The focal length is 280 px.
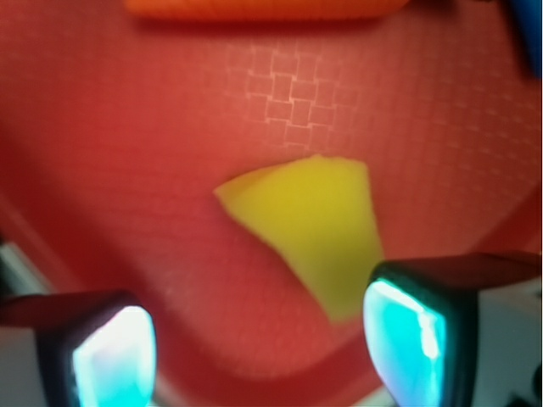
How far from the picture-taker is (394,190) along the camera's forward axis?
4.15 inches

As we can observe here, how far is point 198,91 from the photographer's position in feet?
0.31

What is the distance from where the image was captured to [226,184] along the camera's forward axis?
0.333 feet

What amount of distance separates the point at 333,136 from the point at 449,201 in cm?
5.5

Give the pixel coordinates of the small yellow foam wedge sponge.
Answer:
(313, 233)

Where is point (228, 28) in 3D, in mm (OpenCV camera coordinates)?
(-10, -60, 91)

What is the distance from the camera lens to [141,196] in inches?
4.00

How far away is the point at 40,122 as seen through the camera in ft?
0.31

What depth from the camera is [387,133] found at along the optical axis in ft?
0.33

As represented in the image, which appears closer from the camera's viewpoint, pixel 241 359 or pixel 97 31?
pixel 97 31

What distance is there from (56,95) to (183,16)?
5.2 cm

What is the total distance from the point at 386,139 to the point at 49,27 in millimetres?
125

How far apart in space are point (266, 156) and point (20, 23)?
0.327 feet

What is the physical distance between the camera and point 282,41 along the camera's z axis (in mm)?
92

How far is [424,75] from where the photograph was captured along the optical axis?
0.10m

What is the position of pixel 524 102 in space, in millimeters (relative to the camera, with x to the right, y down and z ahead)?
(108, -43, 100)

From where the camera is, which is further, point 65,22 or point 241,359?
point 241,359
